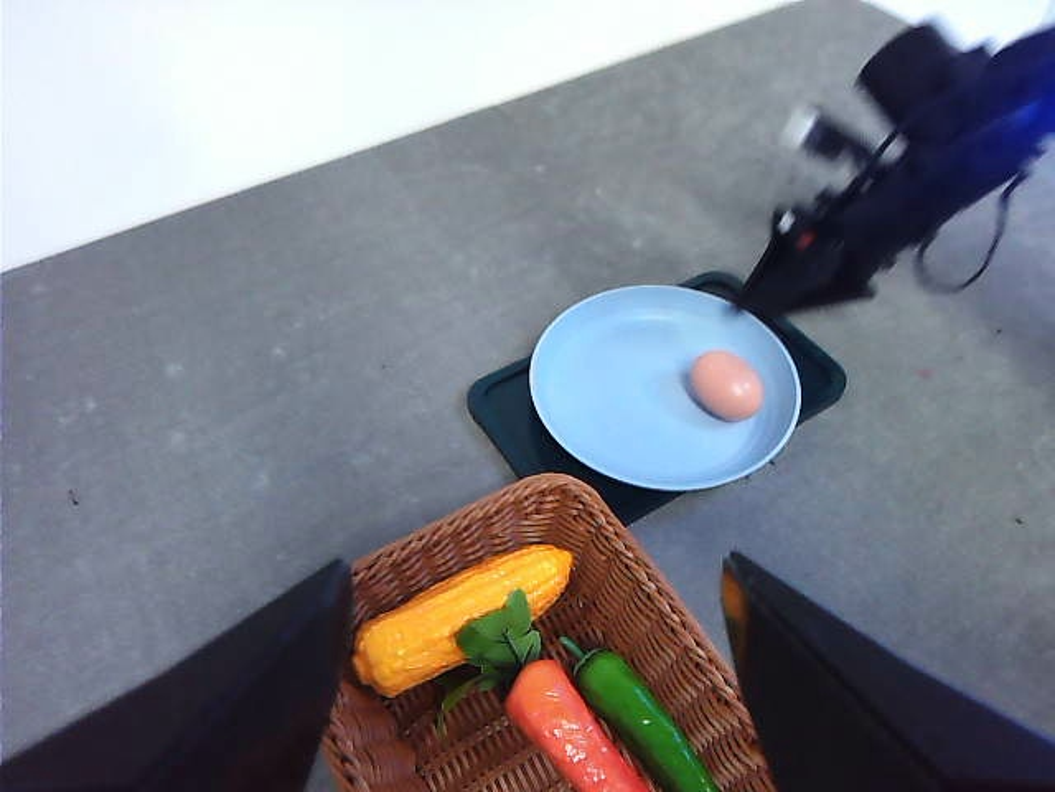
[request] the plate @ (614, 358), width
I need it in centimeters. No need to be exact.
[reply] 21 centimeters.
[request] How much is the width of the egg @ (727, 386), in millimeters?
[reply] 62 millimeters.
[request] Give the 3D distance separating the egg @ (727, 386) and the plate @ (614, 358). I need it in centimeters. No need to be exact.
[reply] 10 centimeters.
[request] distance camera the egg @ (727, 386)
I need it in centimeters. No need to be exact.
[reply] 57 centimeters.
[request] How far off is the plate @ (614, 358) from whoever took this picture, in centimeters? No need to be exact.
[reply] 62 centimeters.
